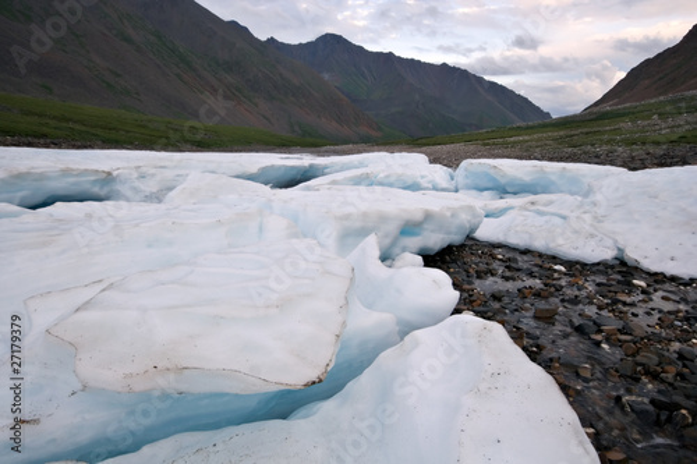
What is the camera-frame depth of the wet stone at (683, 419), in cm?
405.9
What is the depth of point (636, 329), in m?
5.871
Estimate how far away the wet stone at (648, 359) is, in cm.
507.8
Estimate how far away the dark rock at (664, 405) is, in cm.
427.3
